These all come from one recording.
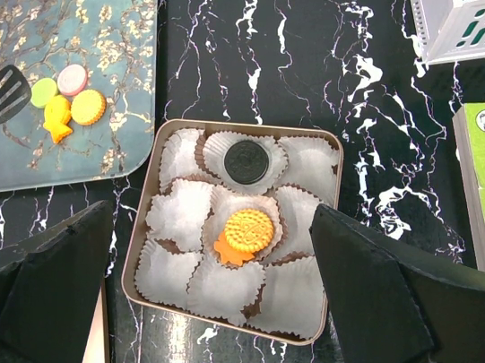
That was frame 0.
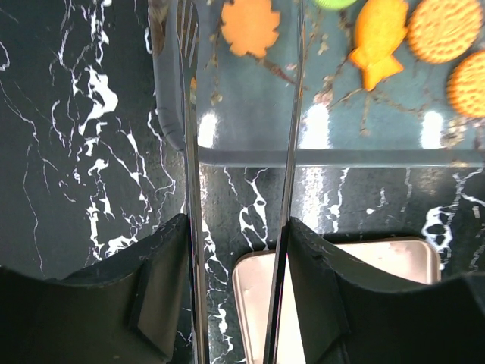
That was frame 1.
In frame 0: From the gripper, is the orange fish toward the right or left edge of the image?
left
